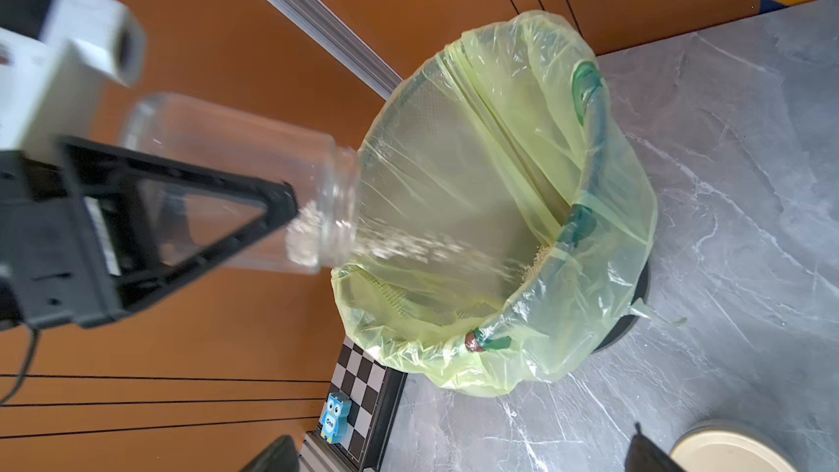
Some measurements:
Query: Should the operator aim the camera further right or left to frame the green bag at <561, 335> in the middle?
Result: right
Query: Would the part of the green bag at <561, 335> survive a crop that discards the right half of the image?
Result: no
